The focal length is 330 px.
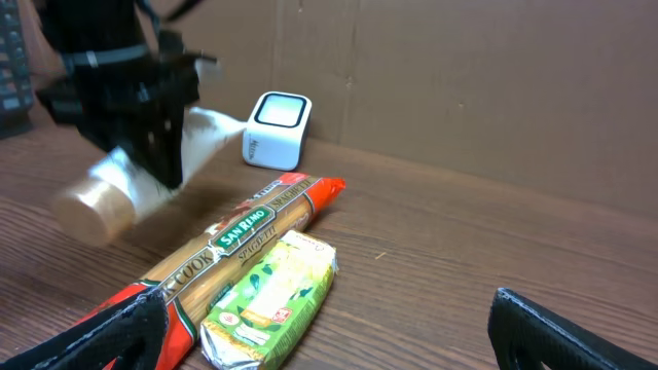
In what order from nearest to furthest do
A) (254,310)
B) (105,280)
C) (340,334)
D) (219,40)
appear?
1. (254,310)
2. (340,334)
3. (105,280)
4. (219,40)

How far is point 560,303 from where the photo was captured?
13.31 inches

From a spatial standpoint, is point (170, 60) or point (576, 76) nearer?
point (170, 60)

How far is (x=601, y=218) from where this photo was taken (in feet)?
1.643

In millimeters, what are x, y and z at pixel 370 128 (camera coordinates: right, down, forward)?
(81, -99, 608)

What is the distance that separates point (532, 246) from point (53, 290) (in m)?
0.514

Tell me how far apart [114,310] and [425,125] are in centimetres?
56.0

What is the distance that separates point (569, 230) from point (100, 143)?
1.838 feet

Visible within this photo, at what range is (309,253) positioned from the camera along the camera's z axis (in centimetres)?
30.7

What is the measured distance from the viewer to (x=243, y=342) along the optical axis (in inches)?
8.95

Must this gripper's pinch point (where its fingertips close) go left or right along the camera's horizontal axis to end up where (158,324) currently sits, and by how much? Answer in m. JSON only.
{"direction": "left", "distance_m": 0.046}

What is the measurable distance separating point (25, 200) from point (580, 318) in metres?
0.615

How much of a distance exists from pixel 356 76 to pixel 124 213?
44.1 cm

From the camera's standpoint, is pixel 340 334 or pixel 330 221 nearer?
pixel 340 334

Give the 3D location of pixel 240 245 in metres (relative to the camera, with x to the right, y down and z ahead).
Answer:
(-0.075, 0.054, 0.291)

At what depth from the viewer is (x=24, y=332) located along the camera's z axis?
252 mm

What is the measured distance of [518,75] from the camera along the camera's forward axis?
502 millimetres

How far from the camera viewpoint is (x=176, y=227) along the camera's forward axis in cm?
37.5

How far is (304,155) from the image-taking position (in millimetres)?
578

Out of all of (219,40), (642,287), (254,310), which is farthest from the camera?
(219,40)

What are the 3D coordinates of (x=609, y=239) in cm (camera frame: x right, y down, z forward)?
(38.7, 7.7, 45.2)

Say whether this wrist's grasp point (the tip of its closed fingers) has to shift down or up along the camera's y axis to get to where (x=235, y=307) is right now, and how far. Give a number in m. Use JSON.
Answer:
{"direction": "down", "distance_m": 0.061}

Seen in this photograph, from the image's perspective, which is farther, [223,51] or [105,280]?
[223,51]

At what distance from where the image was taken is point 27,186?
1.350 ft

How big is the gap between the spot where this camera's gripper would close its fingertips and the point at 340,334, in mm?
207

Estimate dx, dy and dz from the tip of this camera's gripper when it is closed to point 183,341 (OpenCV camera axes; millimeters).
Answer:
(-102, 78, 142)

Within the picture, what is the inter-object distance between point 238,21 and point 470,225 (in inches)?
20.65
